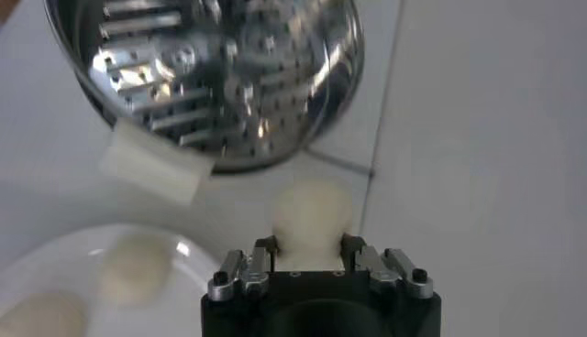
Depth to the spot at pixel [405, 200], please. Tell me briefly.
About 58.7 centimeters from the camera.
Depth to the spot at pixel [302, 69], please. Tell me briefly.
About 37.6 centimeters from the camera.
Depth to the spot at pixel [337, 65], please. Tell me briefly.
About 35.3 centimeters from the camera.
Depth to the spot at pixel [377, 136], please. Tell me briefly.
About 59.2 centimeters from the camera.
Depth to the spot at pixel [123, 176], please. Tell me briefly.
About 24.9 centimeters from the camera.
